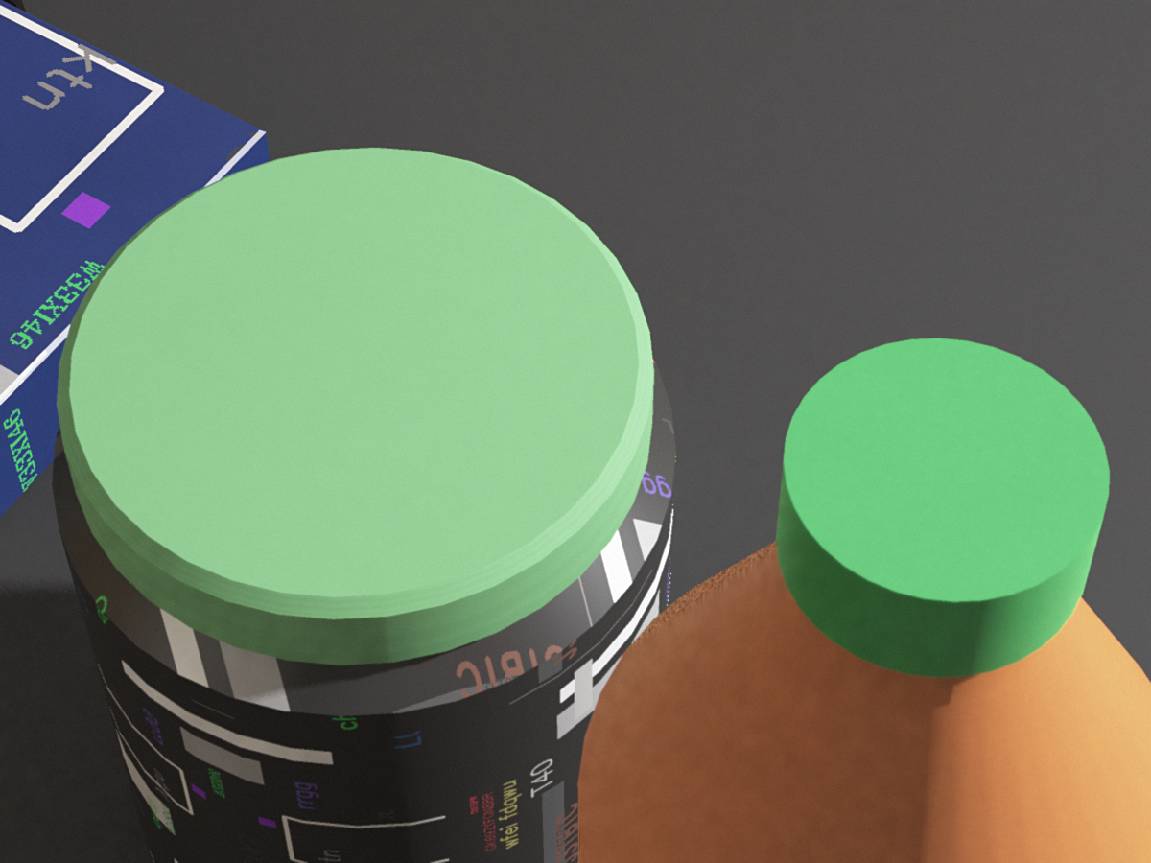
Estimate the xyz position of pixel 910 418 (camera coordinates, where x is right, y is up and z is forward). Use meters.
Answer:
(0.031, 0.001, 0.252)

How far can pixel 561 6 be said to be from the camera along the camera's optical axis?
57.3cm

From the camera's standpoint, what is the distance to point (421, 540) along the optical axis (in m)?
0.344

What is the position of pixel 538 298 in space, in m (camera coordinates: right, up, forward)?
(-0.005, 0.018, 0.368)

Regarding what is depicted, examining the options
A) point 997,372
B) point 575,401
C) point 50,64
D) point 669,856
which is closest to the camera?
point 997,372

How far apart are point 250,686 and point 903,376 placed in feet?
0.421

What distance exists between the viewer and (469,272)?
371mm

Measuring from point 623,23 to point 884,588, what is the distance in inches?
13.55

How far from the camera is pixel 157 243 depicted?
0.374 meters

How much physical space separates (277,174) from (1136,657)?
186 millimetres

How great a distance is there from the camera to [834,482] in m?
0.248

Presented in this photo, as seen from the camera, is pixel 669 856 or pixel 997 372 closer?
pixel 997 372

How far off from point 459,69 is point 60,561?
0.464 ft

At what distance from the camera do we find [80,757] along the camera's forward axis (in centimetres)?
46.5

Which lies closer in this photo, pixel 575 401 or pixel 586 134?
pixel 575 401

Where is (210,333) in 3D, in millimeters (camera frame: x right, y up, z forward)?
(-49, 13, 364)

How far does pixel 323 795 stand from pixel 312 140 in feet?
0.695

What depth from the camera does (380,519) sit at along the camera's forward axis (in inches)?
13.63

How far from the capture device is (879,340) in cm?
51.9

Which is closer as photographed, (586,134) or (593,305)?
(593,305)

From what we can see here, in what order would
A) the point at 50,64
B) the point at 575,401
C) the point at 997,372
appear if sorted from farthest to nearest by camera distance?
the point at 50,64, the point at 575,401, the point at 997,372

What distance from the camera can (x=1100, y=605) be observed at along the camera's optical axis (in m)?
0.482
